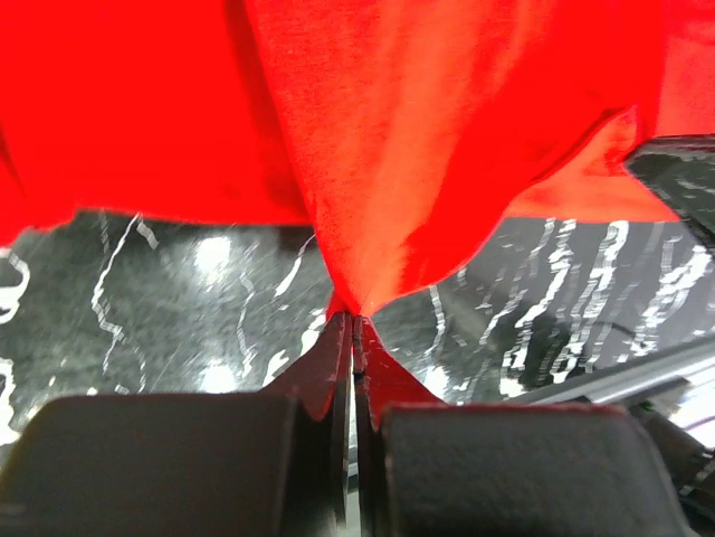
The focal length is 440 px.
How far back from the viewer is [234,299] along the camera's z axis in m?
0.185

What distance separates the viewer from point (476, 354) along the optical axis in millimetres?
283

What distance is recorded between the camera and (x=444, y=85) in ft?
0.568

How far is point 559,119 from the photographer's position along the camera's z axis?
0.196 meters

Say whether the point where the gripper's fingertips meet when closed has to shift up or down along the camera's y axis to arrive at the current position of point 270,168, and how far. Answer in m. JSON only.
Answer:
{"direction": "up", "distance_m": 0.057}

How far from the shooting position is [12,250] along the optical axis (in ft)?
0.458

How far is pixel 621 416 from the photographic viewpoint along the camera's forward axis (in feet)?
0.111

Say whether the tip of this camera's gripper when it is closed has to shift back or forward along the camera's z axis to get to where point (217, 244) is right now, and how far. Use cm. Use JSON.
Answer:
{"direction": "forward", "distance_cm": 2.1}

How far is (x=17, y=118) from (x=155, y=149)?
0.113ft

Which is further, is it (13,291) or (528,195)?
(528,195)

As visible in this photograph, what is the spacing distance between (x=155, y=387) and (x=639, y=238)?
12.71 inches

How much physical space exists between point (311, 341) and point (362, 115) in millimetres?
109

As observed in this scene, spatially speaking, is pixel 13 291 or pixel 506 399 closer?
pixel 13 291

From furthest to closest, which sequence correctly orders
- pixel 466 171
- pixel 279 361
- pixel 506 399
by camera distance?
pixel 506 399
pixel 279 361
pixel 466 171

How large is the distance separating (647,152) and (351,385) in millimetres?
147

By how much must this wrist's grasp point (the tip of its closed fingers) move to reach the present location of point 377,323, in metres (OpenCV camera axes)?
(0.011, 0.008, 0.080)

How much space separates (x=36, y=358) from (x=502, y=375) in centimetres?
27.1

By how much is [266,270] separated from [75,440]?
0.509 feet

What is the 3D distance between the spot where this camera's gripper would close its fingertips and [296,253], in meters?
0.054

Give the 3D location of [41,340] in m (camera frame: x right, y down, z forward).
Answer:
(-0.115, 0.025, 0.157)

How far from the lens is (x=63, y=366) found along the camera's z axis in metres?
0.164

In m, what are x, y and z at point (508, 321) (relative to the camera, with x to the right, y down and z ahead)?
(0.097, 0.032, 0.283)

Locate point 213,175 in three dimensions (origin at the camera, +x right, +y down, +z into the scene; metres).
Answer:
(-0.050, -0.033, 0.148)

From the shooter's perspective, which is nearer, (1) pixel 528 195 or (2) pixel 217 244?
(2) pixel 217 244

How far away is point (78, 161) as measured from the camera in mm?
123

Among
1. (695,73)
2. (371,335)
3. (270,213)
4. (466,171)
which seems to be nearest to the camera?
(371,335)

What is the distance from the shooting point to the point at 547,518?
29 mm
